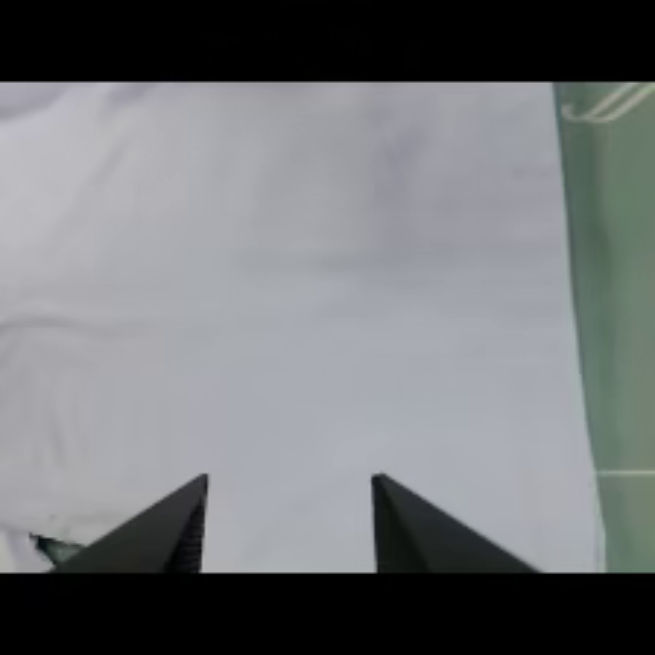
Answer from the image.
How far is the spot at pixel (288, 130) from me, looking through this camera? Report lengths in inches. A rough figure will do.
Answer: 11 in
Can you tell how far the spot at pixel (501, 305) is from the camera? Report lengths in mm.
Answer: 234 mm
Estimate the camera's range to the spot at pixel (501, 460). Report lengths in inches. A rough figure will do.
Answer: 10 in
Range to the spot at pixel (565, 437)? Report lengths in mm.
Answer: 231 mm
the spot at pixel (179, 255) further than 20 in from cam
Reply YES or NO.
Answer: NO
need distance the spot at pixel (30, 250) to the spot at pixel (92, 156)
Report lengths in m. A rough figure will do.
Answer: 0.09 m
